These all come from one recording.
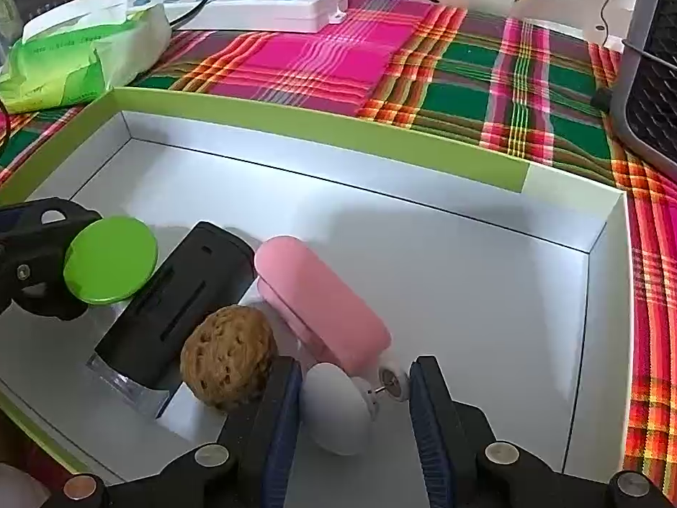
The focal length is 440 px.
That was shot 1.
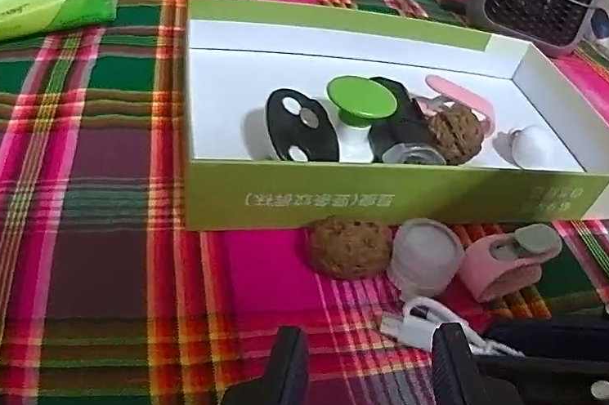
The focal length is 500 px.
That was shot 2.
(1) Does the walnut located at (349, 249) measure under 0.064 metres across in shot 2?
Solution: Yes
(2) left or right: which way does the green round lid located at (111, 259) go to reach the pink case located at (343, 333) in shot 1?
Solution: right
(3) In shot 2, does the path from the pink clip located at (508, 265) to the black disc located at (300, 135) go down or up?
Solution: up
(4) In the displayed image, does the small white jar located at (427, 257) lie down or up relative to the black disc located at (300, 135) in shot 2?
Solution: down
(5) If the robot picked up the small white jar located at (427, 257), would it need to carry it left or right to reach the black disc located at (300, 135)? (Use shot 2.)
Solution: left
